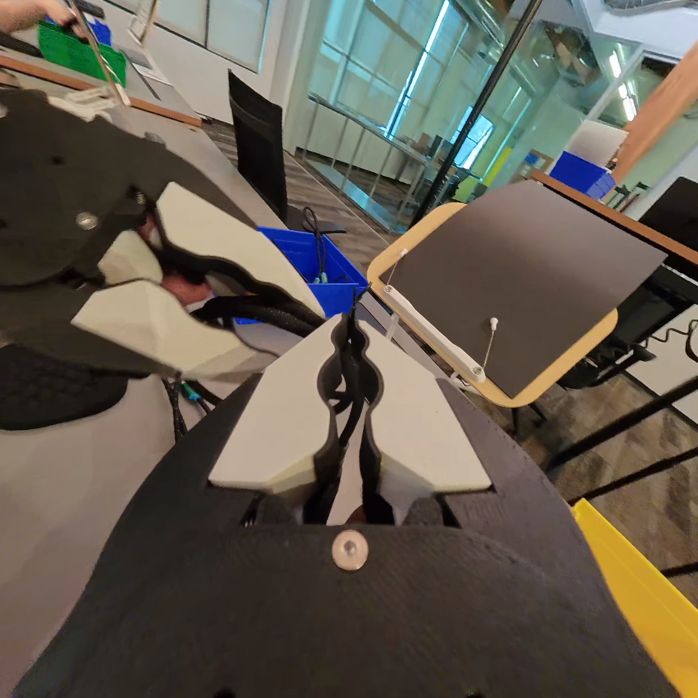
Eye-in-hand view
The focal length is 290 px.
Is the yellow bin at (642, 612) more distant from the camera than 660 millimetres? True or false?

false

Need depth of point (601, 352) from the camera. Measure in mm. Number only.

1732

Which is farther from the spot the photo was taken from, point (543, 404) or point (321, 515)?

point (543, 404)

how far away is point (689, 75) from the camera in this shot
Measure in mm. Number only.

1676

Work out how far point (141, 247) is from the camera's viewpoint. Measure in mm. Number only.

133

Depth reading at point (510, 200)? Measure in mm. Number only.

555

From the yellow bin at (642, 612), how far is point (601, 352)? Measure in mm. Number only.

1770

